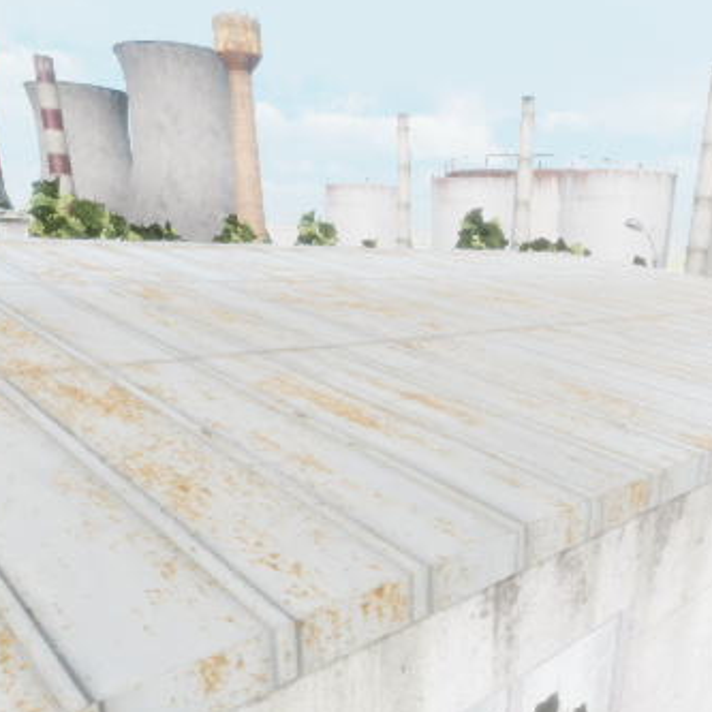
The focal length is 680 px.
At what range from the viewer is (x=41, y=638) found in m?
1.80

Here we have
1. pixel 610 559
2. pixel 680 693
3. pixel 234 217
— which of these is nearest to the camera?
pixel 610 559

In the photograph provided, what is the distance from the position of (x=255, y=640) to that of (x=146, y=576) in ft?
1.51

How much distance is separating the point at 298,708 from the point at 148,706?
0.94 metres

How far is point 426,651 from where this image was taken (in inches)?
110

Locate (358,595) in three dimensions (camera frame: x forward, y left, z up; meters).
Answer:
(1.99, 0.00, -0.71)

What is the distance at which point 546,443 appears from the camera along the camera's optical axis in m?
3.35

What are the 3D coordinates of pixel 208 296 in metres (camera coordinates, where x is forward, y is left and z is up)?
(6.72, 1.26, 0.48)

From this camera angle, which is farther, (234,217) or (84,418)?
(234,217)

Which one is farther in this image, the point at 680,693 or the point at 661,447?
the point at 680,693

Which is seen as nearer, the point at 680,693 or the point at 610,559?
the point at 610,559

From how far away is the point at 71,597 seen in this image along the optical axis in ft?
6.48

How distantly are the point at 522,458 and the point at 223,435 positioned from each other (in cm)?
138

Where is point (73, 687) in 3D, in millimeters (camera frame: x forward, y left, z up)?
(1611, 645, -770)

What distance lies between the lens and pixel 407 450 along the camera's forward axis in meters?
3.18

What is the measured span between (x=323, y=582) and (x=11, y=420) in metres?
1.92

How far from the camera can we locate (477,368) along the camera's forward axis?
4765 mm

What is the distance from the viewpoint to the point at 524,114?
3299 inches

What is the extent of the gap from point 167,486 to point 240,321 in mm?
3118

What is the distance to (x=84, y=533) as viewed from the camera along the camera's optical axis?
234 centimetres

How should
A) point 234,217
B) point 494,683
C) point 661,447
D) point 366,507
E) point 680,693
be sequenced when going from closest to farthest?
point 366,507 → point 494,683 → point 661,447 → point 680,693 → point 234,217

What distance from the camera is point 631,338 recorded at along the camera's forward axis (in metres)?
6.28

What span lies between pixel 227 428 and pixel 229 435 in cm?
9
